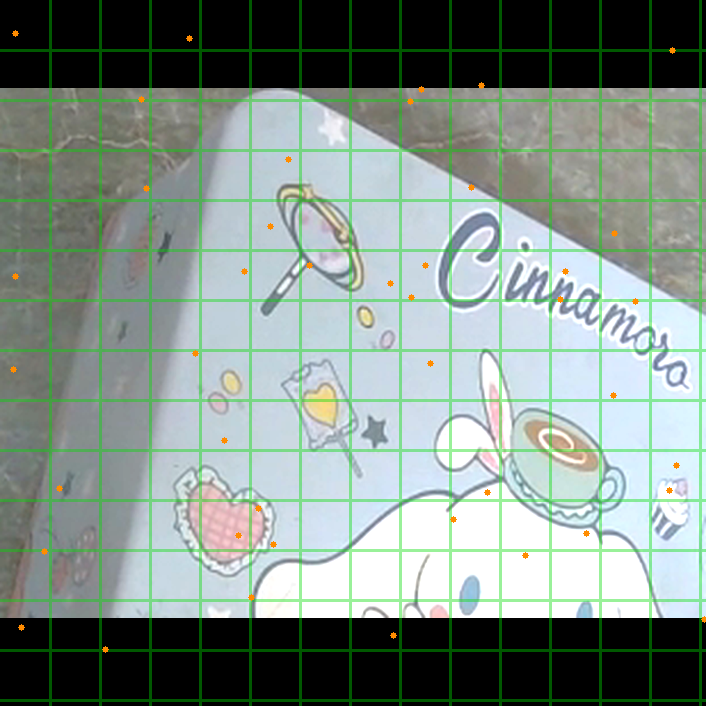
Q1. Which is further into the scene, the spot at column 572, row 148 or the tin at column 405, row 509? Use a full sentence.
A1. Between the spot at column 572, row 148 and the tin at column 405, row 509, the more distant from the lens is the spot at column 572, row 148.

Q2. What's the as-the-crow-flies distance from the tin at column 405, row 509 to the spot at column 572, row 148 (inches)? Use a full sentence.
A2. Taking depth into account, the tin at column 405, row 509 and the spot at column 572, row 148 are 7.5 inches apart.

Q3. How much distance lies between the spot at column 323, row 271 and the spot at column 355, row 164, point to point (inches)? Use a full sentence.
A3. The actual distance between the spot at column 323, row 271 and the spot at column 355, row 164 is close to 0.9 inches.

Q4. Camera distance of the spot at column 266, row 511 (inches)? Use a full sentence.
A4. The distance from the camera to the spot at column 266, row 511 is 6.2 inches.

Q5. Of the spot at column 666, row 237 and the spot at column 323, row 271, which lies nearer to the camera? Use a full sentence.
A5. Between the spot at column 666, row 237 and the spot at column 323, row 271, the lens is nearest to the spot at column 323, row 271.

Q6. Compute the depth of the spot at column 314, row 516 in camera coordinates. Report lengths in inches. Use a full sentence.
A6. Looking through the camera, the spot at column 314, row 516 is about 6.4 inches away.

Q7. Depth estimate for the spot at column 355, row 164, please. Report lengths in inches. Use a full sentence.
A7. The spot at column 355, row 164 sits 6.9 inches from the camera.

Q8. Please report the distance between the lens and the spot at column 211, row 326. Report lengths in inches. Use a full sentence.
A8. Along the camera's viewing axis, the spot at column 211, row 326 is 6.1 inches out.

